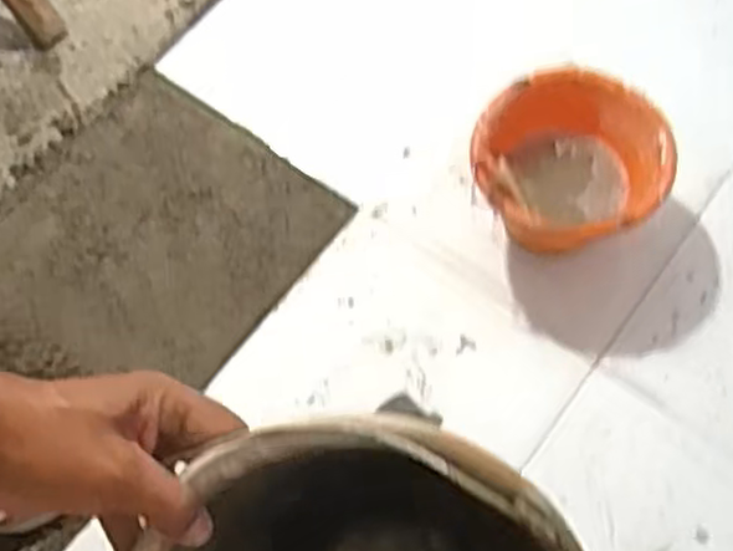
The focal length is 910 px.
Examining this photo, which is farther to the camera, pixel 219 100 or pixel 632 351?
pixel 219 100

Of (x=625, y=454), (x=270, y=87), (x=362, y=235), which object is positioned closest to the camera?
(x=625, y=454)

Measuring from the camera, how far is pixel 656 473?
119.4 cm

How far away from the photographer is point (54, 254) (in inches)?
53.09

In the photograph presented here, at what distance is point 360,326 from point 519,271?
0.239 metres

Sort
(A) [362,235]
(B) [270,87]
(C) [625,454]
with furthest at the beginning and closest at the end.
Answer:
1. (B) [270,87]
2. (A) [362,235]
3. (C) [625,454]

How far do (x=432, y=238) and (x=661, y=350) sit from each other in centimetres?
35.8

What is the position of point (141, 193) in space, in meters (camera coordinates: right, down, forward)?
(-0.330, -0.119, 1.369)

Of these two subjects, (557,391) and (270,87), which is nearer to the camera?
(557,391)

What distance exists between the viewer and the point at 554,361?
125.0cm

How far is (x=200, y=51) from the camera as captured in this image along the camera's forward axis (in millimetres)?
1484

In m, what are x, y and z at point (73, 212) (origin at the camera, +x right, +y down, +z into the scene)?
(-0.428, -0.091, 1.368)

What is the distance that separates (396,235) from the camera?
1.331 meters

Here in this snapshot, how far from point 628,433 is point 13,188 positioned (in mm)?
971

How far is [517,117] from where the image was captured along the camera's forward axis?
1.288m

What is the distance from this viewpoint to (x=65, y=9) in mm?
1588

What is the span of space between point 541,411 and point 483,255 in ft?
0.779

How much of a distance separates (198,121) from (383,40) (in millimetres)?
368

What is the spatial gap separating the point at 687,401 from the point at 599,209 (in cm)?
29.2

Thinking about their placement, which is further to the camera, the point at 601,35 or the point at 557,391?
the point at 601,35

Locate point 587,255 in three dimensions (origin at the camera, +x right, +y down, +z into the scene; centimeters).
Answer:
(31.3, -2.7, 128.5)

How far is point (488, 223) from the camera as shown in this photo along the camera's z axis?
1.320 meters

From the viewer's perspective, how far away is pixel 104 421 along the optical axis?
1.401 ft
